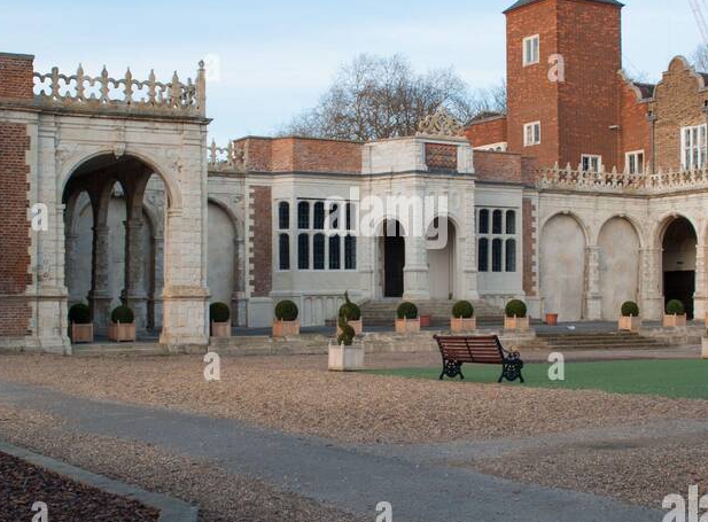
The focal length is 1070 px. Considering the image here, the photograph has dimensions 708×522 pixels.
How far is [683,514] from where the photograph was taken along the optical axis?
28.0 ft

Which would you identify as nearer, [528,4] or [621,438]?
[621,438]

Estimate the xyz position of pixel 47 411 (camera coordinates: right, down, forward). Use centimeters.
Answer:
(-439, 216, 1548)

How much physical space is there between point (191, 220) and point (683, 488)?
71.2 ft

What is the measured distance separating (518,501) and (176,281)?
21.6 m

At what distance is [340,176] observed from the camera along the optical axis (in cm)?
3991

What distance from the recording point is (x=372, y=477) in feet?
33.6

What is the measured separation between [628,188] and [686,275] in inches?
203

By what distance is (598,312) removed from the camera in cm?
4541

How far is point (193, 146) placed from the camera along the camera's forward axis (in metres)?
30.0

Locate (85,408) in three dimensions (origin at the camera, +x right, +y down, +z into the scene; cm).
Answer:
(-396, 219, 1594)

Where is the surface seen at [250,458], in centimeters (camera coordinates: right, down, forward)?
(-109, 210, 1140)

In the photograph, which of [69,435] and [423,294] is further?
[423,294]

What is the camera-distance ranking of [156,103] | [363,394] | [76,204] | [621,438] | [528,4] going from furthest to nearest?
[528,4]
[76,204]
[156,103]
[363,394]
[621,438]

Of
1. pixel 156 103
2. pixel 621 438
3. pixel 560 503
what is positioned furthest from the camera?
pixel 156 103

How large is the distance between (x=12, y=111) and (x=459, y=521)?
22.9m

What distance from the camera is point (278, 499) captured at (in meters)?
9.21

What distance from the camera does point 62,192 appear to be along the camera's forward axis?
95.2 feet

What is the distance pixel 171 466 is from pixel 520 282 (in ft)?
109

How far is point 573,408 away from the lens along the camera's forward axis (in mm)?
15779

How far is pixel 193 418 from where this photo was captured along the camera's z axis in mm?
14824

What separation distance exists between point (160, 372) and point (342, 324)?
4.09 m

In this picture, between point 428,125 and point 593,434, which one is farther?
point 428,125
